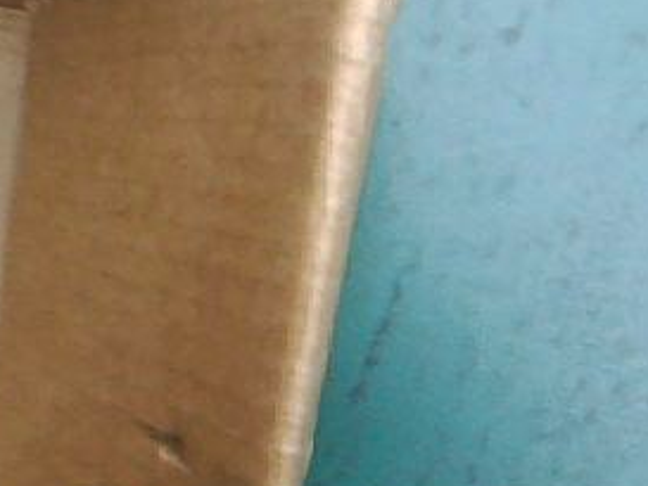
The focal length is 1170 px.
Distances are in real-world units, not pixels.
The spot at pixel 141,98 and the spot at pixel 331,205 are 5.4 centimetres apart.
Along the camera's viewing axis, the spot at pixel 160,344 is 15.6 centimetres out.
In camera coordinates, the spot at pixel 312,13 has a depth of 13.0 centimetres.
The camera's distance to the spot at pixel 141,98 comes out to 16.9 centimetres.
